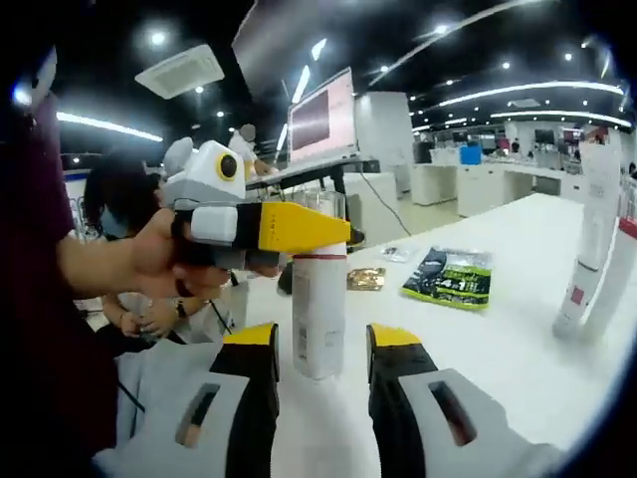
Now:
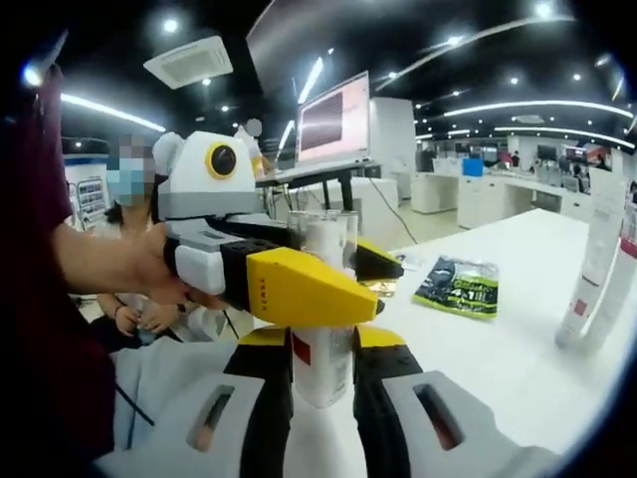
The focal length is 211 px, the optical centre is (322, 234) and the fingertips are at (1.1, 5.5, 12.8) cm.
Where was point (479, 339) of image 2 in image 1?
[471, 330]
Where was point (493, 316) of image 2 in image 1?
[485, 306]
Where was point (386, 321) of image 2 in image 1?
[376, 316]
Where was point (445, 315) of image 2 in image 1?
[435, 307]
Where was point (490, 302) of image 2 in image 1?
[481, 292]
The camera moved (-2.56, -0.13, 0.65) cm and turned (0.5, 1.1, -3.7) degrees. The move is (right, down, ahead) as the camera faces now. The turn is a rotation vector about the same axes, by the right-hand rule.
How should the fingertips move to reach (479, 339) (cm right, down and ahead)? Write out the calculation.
Same point in image 1: (471, 330)
Lens distortion: too large to triangulate
Depth by eye ≈ 15.8 cm
Right of the camera ≈ 16.8 cm
Down from the camera ≈ 11.3 cm
Offset = (right, down, depth) - fingertips = (16.8, 11.3, 15.8) - (1.1, 5.5, 12.8) = (15.7, 5.8, 3.0) cm
If I closed now, would that point be between the fingertips? no
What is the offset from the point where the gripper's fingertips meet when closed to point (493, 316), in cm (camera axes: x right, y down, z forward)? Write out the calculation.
Same point in image 1: (485, 306)
Lens distortion: too large to triangulate
Depth by eye ≈ 17.6 cm
Right of the camera ≈ 20.6 cm
Down from the camera ≈ 9.9 cm
Offset = (right, down, depth) - fingertips = (20.6, 9.9, 17.6) - (1.1, 5.5, 12.8) = (19.5, 4.4, 4.8) cm
If I closed now, would that point be between the fingertips? no
